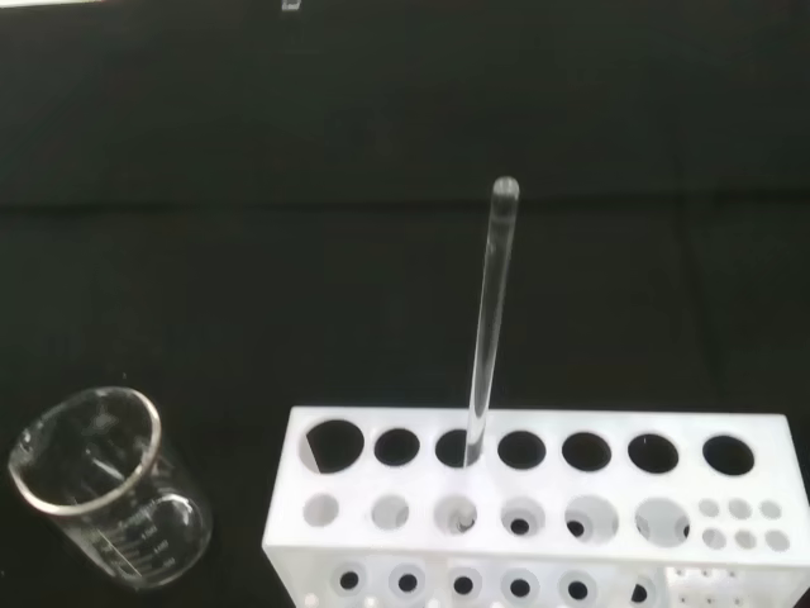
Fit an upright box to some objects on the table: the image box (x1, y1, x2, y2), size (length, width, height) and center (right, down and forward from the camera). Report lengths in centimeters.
1. glass beaker: [9, 388, 213, 589]; [6.7, 6.6, 9.7]; [-14.4, 9.8, 39.9] cm

